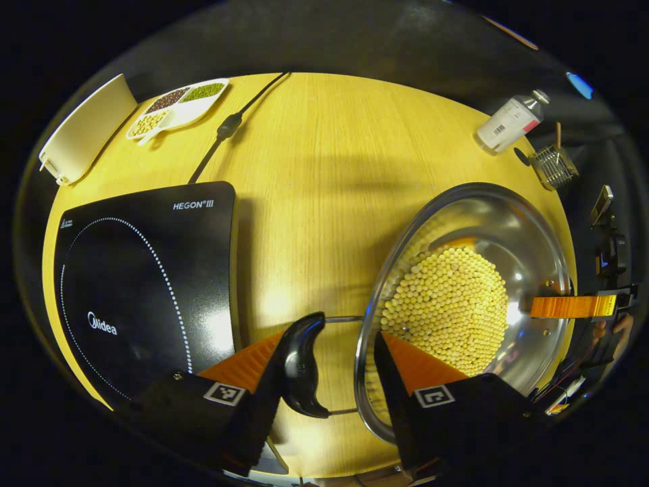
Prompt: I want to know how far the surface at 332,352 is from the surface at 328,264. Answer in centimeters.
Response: 9 centimeters

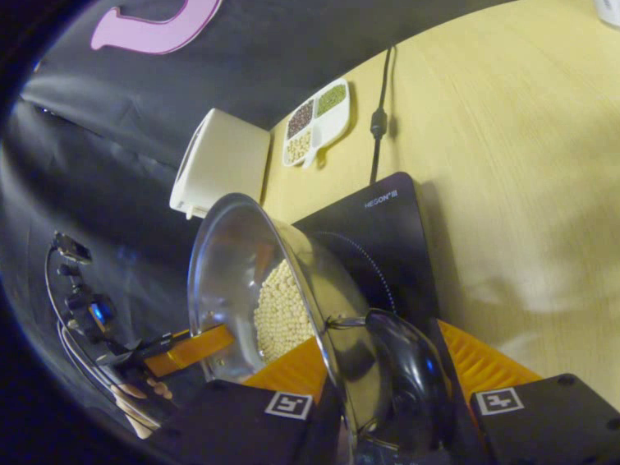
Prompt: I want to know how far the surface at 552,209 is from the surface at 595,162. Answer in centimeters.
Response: 7 centimeters

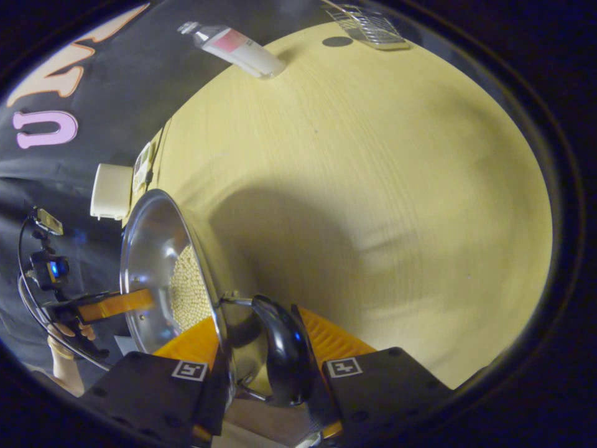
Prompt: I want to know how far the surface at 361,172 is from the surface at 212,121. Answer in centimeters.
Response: 31 centimeters

